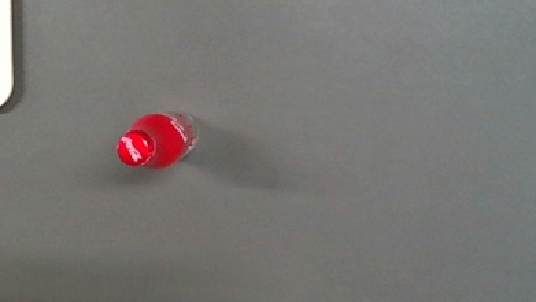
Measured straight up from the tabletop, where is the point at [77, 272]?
0.0 centimeters
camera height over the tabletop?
60.3 centimeters
